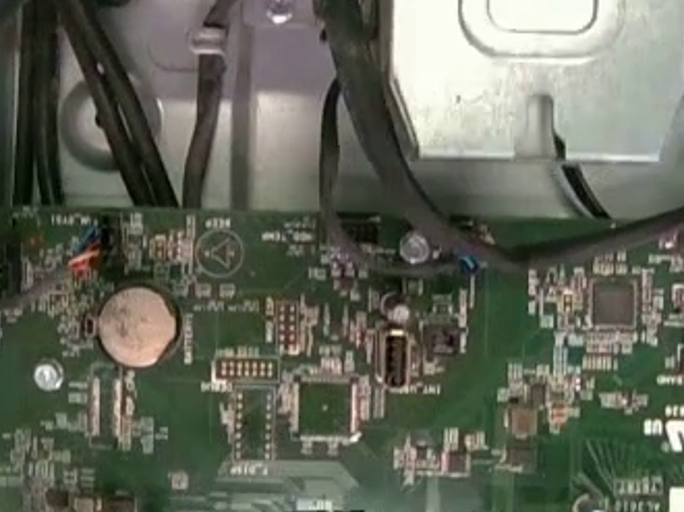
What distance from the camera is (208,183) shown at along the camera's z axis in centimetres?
22.6

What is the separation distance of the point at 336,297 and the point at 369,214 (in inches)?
0.91

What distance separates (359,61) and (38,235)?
0.364 ft

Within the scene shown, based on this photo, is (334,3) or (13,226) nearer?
(334,3)

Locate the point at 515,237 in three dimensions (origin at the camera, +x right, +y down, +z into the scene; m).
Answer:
(0.044, -0.005, 0.217)

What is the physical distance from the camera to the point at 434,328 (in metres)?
0.22

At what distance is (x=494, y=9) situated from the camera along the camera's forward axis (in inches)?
5.19

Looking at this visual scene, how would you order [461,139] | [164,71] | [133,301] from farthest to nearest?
[164,71] → [133,301] → [461,139]

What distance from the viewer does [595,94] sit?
0.438ft

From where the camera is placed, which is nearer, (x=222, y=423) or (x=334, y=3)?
(x=334, y=3)

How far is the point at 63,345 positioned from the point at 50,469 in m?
0.03

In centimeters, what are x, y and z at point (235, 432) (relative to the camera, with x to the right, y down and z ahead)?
(-2.8, 4.6, 21.5)

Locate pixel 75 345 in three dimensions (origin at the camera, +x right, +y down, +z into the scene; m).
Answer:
(-0.069, 0.023, 0.212)

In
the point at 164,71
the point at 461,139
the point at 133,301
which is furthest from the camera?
the point at 164,71

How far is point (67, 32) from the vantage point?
21.4cm

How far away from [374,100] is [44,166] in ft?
0.39

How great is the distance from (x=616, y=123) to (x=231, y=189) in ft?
0.39

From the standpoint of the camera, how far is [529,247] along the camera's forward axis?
0.20 meters

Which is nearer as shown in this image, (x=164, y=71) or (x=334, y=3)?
(x=334, y=3)

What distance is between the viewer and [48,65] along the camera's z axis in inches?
8.74

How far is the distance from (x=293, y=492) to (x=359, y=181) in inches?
3.30

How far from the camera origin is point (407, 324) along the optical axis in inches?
8.48

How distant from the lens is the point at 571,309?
21.9 cm
